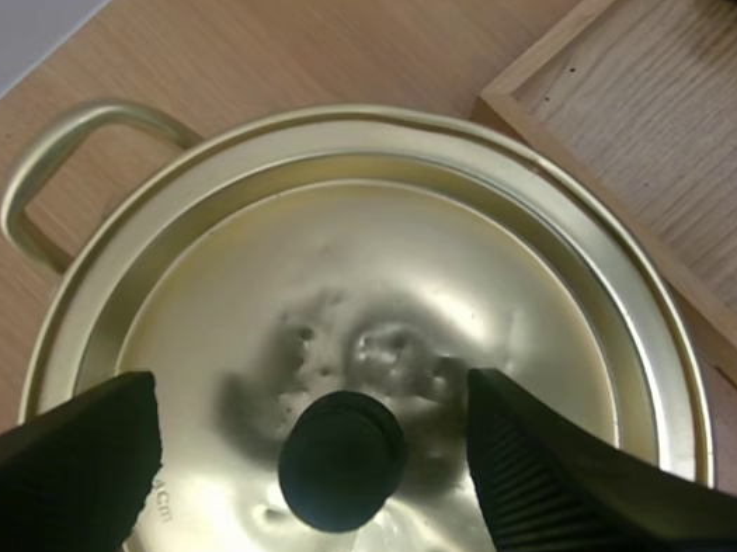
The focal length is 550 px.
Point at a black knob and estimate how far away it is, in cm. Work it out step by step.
Pixel: (341, 461)
Endpoints: (295, 424), (386, 497)
Size in the image = sqrt((386 - 295)^2 + (497 - 424)^2) = 117 px
Real size: about 2.4 cm
Distance = focal length * real size / size in the image = 550 * 2.4 / 117 = 11.3 cm
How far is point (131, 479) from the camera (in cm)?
10.1
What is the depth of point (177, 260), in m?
0.143
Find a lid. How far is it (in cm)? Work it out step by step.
Pixel: (374, 250)
Endpoints: (35, 349), (691, 349)
Size in the image = 691 - 35 = 656 px
Real size: about 16.2 cm
Distance = focal length * real size / size in the image = 550 * 16.2 / 656 = 13.6 cm
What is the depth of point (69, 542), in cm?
8.2
